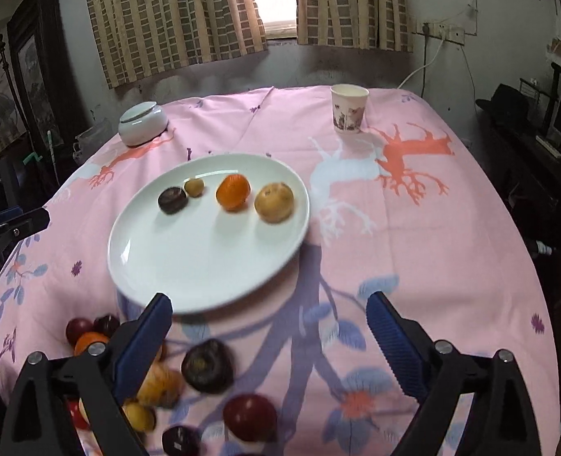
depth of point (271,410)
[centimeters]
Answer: 14.7 cm.
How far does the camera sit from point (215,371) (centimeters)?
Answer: 17.0 cm.
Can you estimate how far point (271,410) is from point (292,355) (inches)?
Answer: 2.2 in.
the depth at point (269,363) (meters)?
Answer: 0.192 m.
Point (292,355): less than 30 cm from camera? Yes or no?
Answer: Yes.
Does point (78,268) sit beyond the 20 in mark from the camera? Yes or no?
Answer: No.
